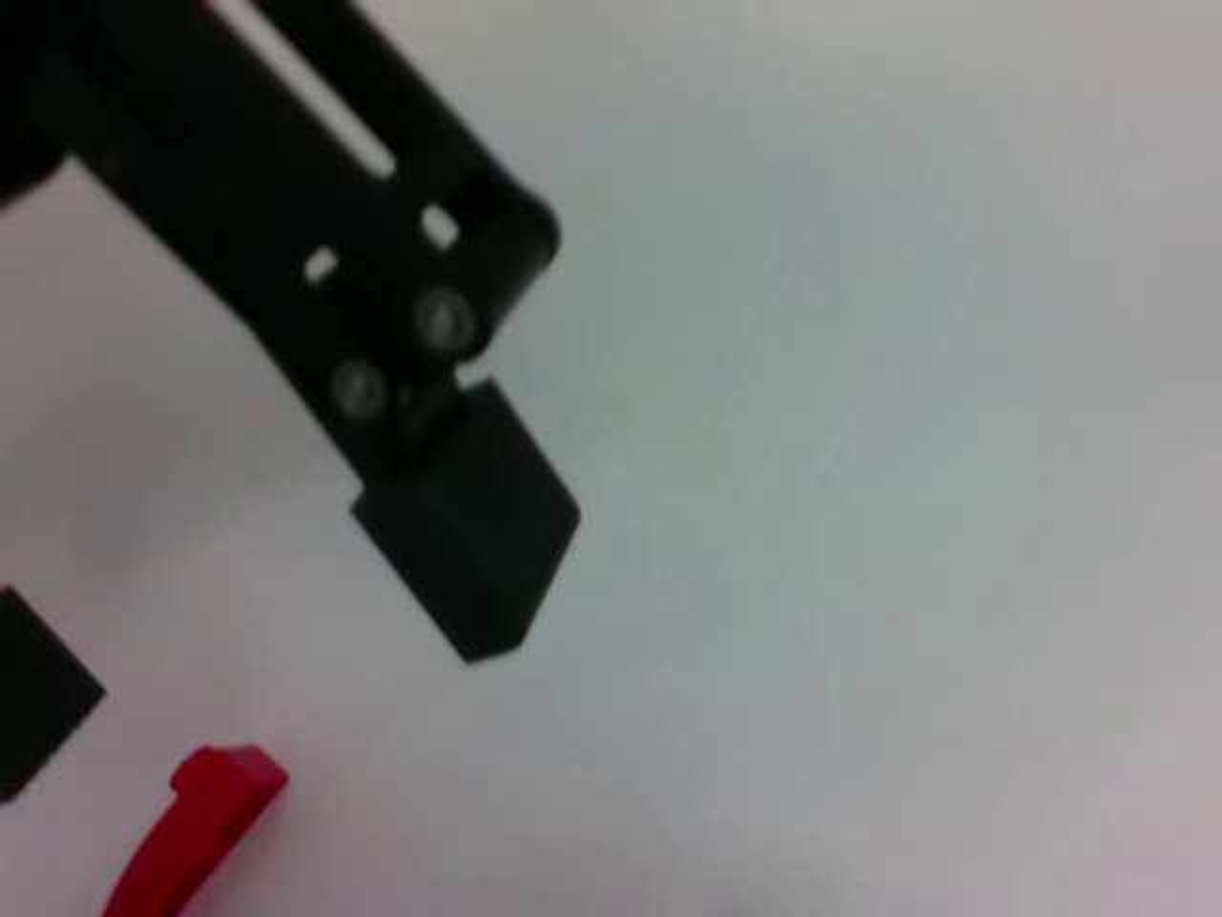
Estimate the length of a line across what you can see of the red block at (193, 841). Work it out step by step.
True size ≈ 1.4 cm
Endpoints: (160, 815), (221, 864)
Apparent size = sqrt((221 - 160)^2 + (864 - 815)^2) = 78 px
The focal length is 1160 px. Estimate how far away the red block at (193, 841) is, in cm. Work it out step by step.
Depth = focal length * true size / apparent size = 1160 * 1.4 / 78 = 20.8 cm
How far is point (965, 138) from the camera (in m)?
0.22
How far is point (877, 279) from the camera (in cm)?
21.5
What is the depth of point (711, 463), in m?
0.21
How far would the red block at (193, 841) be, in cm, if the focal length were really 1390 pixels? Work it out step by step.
Depth = focal length * true size / apparent size = 1390 * 1.4 / 78 = 24.9 cm
